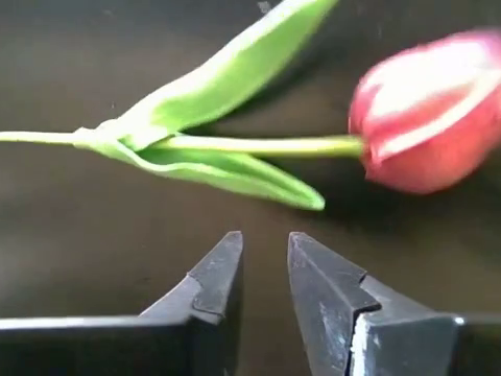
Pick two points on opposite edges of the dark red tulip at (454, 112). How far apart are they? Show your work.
Actual size ≈ 3.5 cm
Edge pixels: (401, 51), (489, 152)
Apparent size = √((489 - 401)² + (152 - 51)²) = 134 px
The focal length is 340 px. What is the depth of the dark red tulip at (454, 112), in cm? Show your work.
Distance = focal length · actual size / apparent size = 340 · 3.5 / 134 = 8.9 cm
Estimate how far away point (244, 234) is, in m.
0.142
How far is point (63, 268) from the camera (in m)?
0.188
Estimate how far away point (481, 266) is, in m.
0.113
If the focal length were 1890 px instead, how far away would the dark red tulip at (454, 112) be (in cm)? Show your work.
Distance = focal length · actual size / apparent size = 1890 · 3.5 / 134 = 49.4 cm
